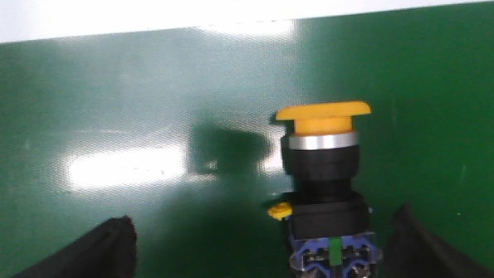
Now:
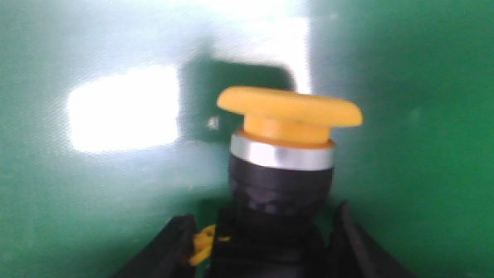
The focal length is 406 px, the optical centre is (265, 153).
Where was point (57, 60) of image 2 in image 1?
[111, 87]
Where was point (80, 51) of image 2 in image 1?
[128, 80]
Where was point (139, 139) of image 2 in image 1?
[168, 144]
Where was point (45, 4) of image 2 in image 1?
[104, 48]
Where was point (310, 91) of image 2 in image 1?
hidden
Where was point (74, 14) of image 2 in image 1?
[125, 55]
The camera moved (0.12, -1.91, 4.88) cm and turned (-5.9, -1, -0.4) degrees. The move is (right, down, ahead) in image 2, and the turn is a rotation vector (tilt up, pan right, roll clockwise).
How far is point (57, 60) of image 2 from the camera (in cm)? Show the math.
In image 1: (111, 87)
Lens distortion: small
Corrected for the turn = (111, 87) rotated by (5.9, 1, 0.4) degrees = (116, 43)
Shift in x = 116 - 57 = 59 px
Pixels from centre = 116 - 265 = -149 px
Depth = (focal length × move right - pixels from centre × move ahead) / shift = (406 × 0.12 - (-149) × 4.88) / 59 = (48.72 - (-727.12)) / 59 = 775.84 / 59 = 13.1 cm
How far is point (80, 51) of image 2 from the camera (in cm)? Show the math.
In image 1: (128, 80)
Lens distortion: small
Corrected for the turn = (128, 80) rotated by (5.9, 1, 0.4) degrees = (133, 35)
Shift in x = 133 - 80 = 53 px
Pixels from centre = 133 - 265 = -132 px
Depth = (focal length × move right - pixels from centre × move ahead) / shift = (406 × 0.12 - (-132) × 4.88) / 53 = (48.72 - (-644.16)) / 53 = 692.88 / 53 = 13.1 cm
